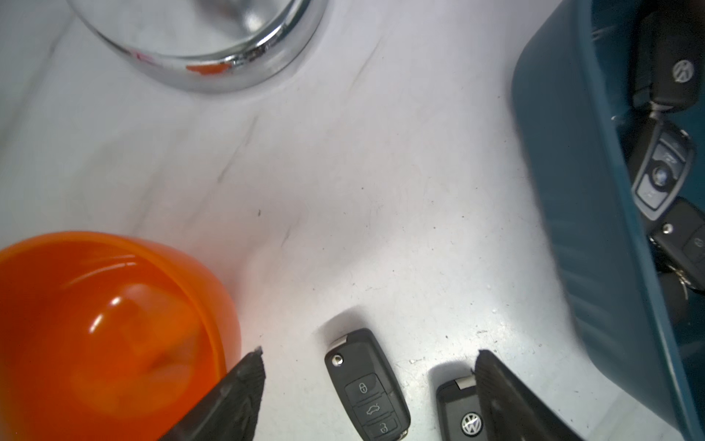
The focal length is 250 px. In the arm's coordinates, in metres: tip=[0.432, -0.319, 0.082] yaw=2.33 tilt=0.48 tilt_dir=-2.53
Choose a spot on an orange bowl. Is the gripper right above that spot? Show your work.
Orange bowl: at (95, 305)
Spot straight below the gripper: (355, 305)
Gap right in the image ≈ -0.138 m
Gap up in the image ≈ 0.010 m
Image right, in the arm's axes = (cos(yaw), sin(yaw)) = (cos(2.33), sin(2.33)) = (-0.688, 0.725)
Image up, in the arm's axes = (-sin(yaw), cos(yaw)) = (-0.725, -0.688)
Move = gap right · image right + gap up · image up = -0.138 · (-0.688, 0.725) + 0.010 · (-0.725, -0.688) = (0.088, -0.107) m
New position = tip + move = (0.432, -0.319) + (0.088, -0.107) = (0.520, -0.426) m
Length of the move = √(0.088² + (-0.107)²) = 0.139 m
Lined up (within 0.02 m)? 0.139 ≥ 0.02, so no
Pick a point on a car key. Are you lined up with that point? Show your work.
Car key: at (367, 386)
Spot straight below the gripper: (355, 305)
Gap right in the image ≈ 0.005 m
Gap up in the image ≈ -0.041 m
Image right, in the arm's axes = (cos(yaw), sin(yaw)) = (cos(2.33), sin(2.33)) = (-0.688, 0.725)
Image up, in the arm's axes = (-sin(yaw), cos(yaw)) = (-0.725, -0.688)
Move = gap right · image right + gap up · image up = 0.005 · (-0.688, 0.725) + (-0.041) · (-0.725, -0.688) = (0.026, 0.032) m
New position = tip + move = (0.432, -0.319) + (0.026, 0.032) = (0.458, -0.287) m
Length of the move = √(0.026² + 0.032²) = 0.041 m
Lined up (within 0.02 m)? 0.041 ≥ 0.02, so no
